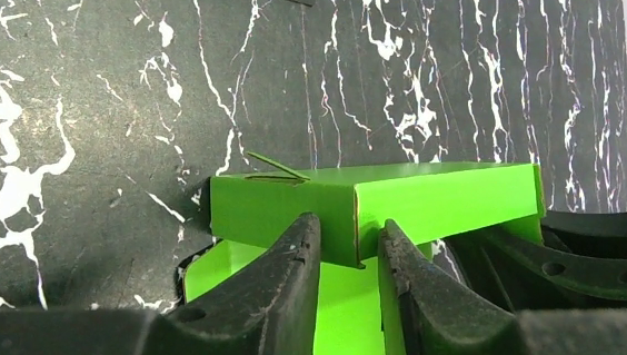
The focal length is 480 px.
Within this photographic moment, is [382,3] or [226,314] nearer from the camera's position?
[226,314]

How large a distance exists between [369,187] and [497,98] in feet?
0.860

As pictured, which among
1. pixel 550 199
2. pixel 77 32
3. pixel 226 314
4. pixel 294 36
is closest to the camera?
pixel 226 314

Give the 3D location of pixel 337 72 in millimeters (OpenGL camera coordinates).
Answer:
(13, 54, -247)

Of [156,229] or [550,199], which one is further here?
[550,199]

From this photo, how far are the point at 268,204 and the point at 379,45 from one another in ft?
0.469

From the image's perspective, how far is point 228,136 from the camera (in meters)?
0.204

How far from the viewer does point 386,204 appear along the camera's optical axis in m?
0.148

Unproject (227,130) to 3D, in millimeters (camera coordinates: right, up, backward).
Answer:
(-35, 19, -203)

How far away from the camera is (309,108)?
0.766 ft

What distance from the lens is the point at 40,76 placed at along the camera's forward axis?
0.159m

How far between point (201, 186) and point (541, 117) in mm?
344

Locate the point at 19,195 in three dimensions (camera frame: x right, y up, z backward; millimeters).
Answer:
(-90, -5, -154)

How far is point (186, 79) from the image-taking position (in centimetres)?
19.2

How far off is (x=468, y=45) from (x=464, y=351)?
32.8 cm

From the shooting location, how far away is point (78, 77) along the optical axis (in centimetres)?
16.6

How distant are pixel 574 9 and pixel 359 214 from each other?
0.479 meters

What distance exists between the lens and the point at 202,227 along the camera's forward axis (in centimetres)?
19.5

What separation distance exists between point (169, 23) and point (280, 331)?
148 millimetres

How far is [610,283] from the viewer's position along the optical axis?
0.185 m

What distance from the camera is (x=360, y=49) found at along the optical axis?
10.23 inches

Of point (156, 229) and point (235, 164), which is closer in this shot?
point (156, 229)

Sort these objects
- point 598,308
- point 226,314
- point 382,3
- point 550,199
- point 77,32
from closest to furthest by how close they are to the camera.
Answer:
1. point 226,314
2. point 77,32
3. point 598,308
4. point 382,3
5. point 550,199
